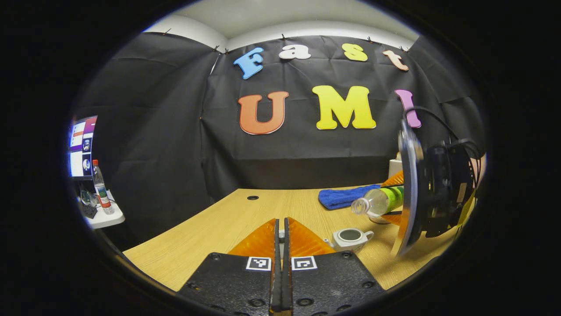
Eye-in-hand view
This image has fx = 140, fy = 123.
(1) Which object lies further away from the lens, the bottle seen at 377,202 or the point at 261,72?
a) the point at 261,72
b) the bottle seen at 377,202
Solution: a
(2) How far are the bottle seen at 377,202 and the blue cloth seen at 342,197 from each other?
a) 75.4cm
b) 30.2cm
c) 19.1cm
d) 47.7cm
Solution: b
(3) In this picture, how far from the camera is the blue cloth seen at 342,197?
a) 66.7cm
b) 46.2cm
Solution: b
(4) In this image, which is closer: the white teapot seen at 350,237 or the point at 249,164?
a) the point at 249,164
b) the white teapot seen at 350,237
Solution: b
